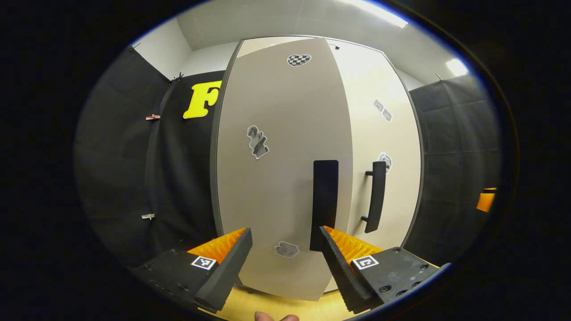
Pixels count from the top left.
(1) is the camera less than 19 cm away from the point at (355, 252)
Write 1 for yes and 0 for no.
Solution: 1
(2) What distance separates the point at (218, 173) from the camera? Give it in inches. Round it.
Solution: 11 in
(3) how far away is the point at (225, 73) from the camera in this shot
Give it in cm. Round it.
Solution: 30 cm
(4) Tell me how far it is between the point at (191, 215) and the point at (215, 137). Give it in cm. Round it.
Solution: 75 cm
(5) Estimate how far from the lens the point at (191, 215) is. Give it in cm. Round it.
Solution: 71 cm
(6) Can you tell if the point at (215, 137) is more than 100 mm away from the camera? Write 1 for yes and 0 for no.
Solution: 1
